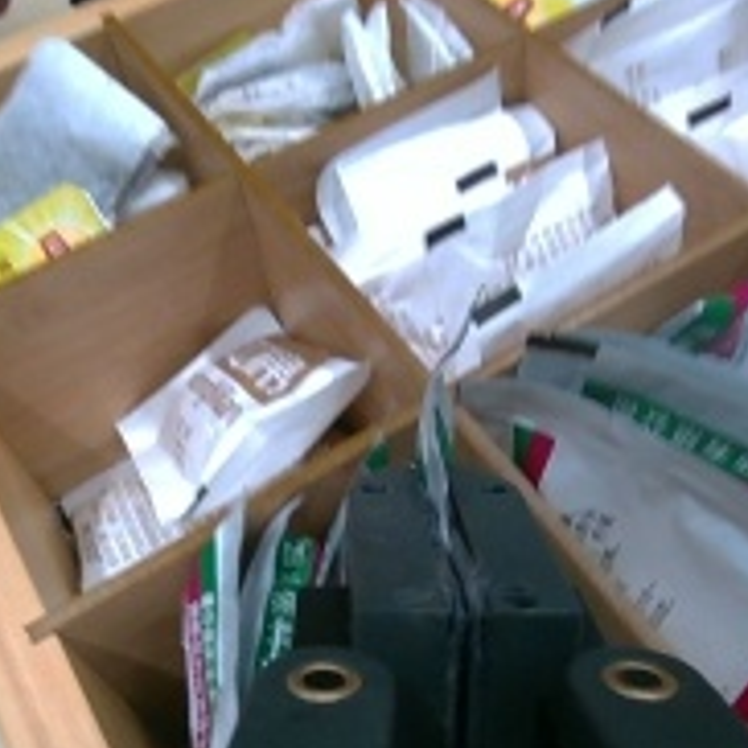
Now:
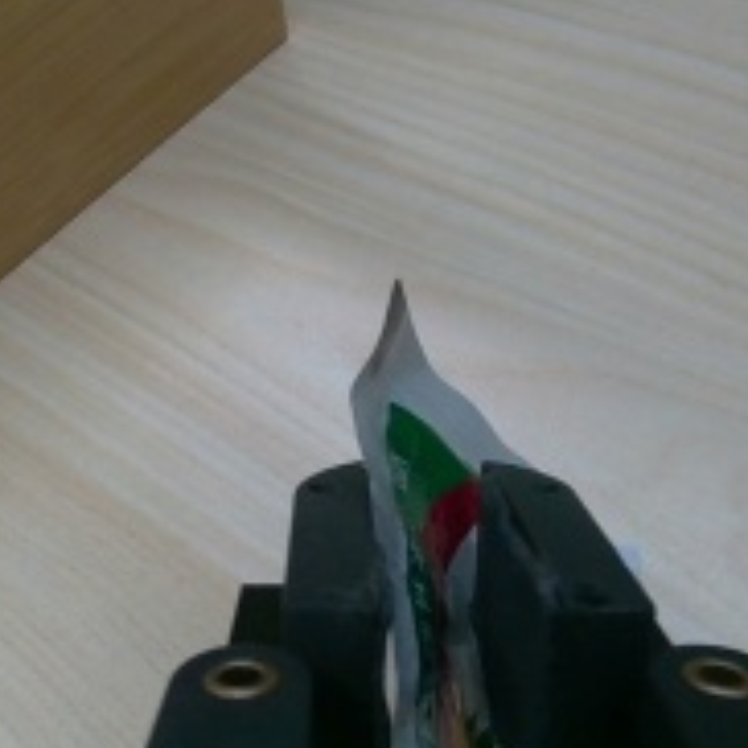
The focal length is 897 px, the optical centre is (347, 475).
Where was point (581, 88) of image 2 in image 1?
out of view
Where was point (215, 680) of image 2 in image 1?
on the gripper
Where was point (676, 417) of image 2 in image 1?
out of view
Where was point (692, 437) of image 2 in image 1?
out of view
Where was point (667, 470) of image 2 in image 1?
out of view
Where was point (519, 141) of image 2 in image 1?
out of view
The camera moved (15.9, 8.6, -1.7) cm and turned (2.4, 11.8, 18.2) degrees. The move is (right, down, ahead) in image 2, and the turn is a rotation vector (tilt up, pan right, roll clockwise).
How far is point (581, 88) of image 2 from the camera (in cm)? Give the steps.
Same point in image 1: out of view, so can't triangulate
Depth: about 22.4 cm
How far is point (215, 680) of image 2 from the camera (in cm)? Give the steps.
Same point in image 1: it moves with the camera, so can't triangulate
Depth: about 6.8 cm
